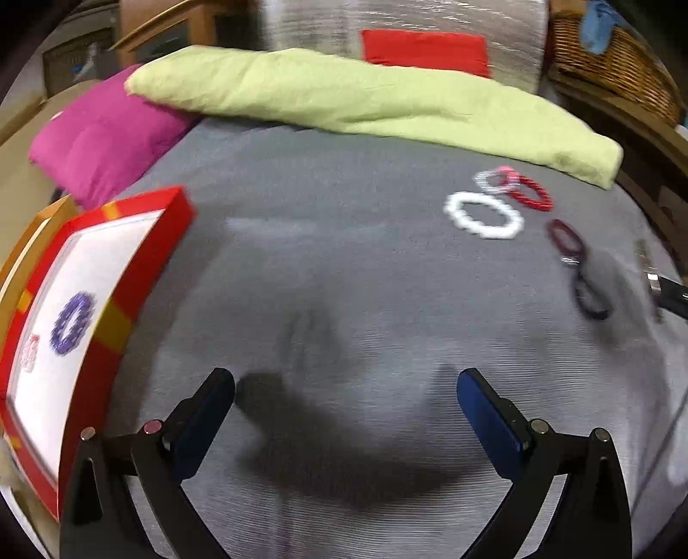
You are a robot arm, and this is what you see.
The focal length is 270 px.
What's the z-distance of the spot at pixel x=474, y=469 from the camera (inches)?
Answer:
3.5
If you measured from the camera, would the spot at pixel x=122, y=281 or the spot at pixel x=431, y=473 be closer?
Answer:
spot at pixel x=431, y=473
How far is the spot at pixel x=177, y=122 beyond the spot at pixel x=303, y=174 as seen from the camera (inches)?
Answer:
2.9
What is the depth value of the spot at pixel x=440, y=183 (inches)?
Answer:
9.1
If you measured straight from the spot at pixel x=177, y=122 to the spot at pixel x=242, y=410 with a ruler, what would you get (inches)?
Answer:
18.7
